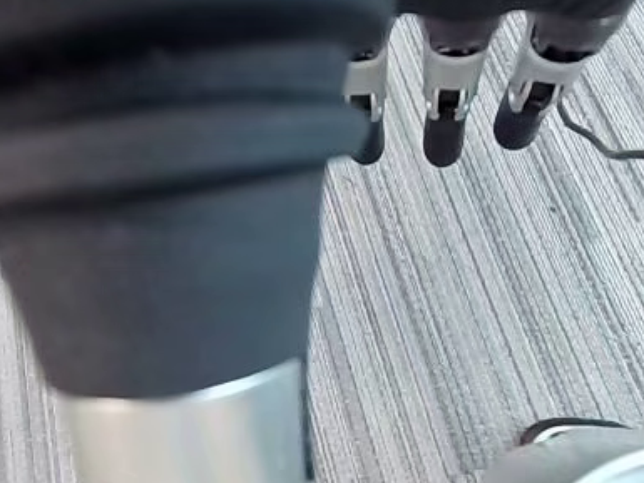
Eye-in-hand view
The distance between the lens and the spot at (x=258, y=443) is 9cm.
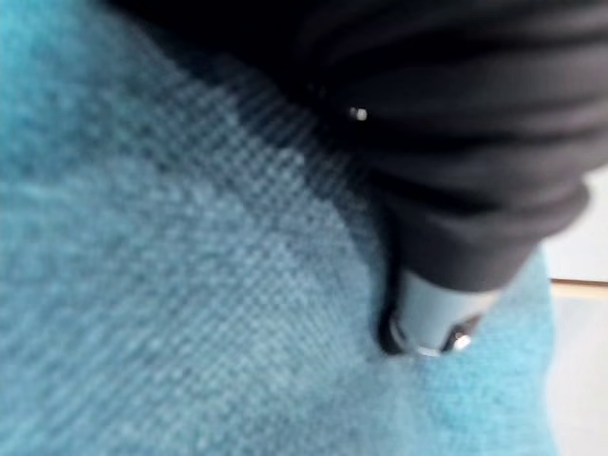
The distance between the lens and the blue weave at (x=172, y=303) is 6cm.
